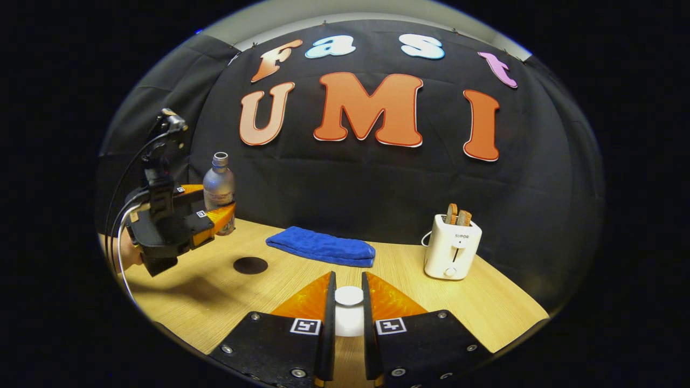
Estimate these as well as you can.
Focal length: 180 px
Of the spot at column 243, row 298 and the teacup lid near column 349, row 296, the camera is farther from the spot at column 243, row 298.
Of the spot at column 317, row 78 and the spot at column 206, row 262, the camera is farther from the spot at column 317, row 78.
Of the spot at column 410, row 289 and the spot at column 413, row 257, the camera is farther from the spot at column 413, row 257.
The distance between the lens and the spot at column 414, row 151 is 0.545m.
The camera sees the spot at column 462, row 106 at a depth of 0.435m.
